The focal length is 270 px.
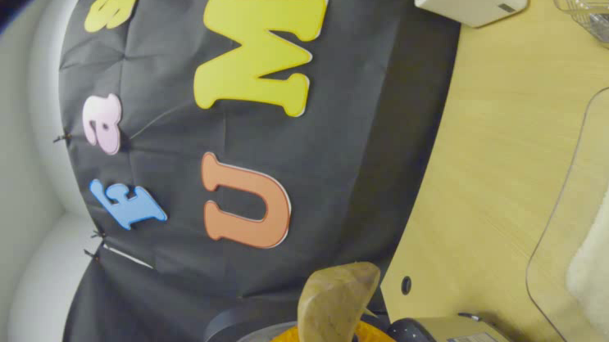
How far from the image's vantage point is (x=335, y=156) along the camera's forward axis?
709mm

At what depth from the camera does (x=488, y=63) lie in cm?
44.4

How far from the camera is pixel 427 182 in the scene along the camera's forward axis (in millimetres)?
662

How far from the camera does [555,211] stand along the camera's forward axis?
24.6 cm

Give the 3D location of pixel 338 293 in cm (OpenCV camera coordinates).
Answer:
(1.2, 4.9, 8.6)

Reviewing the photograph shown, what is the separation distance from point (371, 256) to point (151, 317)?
37.77 inches

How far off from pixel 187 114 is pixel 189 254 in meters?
0.583

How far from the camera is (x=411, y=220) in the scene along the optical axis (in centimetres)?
70.9

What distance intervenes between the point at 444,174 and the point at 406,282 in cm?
34.6

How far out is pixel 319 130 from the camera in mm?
686

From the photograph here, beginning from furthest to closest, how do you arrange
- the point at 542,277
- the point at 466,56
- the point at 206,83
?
the point at 206,83 > the point at 466,56 > the point at 542,277

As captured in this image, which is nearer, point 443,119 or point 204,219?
point 443,119

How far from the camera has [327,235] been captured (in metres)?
0.815

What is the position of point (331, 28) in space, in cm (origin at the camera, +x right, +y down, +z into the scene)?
(5.5, -39.6, 56.3)

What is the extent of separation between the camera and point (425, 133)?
2.194 feet

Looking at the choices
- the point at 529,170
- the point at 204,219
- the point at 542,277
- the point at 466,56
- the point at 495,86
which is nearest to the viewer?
the point at 542,277

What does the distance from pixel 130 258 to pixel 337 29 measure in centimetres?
118.2

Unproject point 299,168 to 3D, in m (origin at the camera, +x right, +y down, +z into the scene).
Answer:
(-0.013, -0.010, 0.733)

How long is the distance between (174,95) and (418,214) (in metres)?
0.771

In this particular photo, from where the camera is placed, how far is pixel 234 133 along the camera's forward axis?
0.713 metres

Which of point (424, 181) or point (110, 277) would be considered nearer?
point (424, 181)

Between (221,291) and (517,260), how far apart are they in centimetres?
103.3

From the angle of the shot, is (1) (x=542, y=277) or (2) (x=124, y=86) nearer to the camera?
(1) (x=542, y=277)
